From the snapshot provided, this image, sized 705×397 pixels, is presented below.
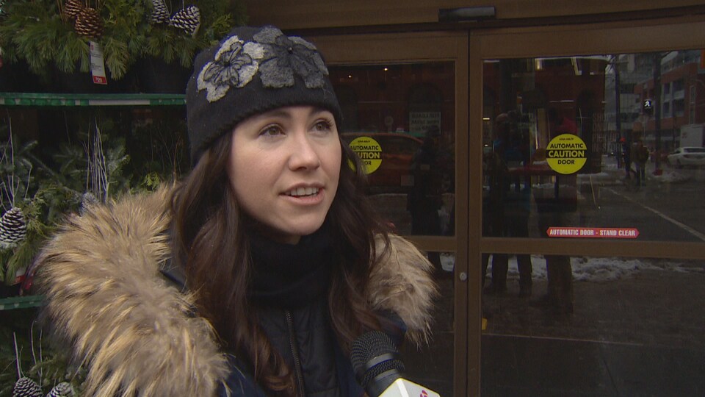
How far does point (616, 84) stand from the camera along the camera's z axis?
3396mm

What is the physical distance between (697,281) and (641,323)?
48 centimetres

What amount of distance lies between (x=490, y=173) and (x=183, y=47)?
1.96m

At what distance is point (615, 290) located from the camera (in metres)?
3.78

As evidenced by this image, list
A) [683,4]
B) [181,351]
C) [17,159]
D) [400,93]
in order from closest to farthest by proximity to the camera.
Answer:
[181,351]
[17,159]
[683,4]
[400,93]

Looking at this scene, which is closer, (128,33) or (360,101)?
(128,33)

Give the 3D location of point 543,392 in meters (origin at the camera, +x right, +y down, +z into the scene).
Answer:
(1.30, 1.33, 3.85)

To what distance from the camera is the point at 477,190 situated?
3.45 m

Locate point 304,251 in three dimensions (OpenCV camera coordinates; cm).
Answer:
(-12, 13, 140)

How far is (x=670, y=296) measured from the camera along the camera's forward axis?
368 centimetres

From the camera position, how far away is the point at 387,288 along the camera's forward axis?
1674 mm

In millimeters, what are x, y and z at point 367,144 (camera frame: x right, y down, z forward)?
(100, -357, 3736)

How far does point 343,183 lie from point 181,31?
62.1 inches

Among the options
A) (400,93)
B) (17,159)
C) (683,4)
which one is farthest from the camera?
(400,93)

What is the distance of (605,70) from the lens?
11.0 feet

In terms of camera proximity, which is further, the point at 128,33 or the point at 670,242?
the point at 670,242

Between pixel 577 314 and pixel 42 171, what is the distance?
3462 millimetres

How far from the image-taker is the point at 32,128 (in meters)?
2.77

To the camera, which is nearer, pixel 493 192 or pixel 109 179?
pixel 109 179

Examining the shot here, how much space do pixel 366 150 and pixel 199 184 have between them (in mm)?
2481

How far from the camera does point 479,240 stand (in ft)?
11.4

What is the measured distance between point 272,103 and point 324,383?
69cm

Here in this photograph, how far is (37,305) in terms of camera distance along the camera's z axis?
99.7 inches
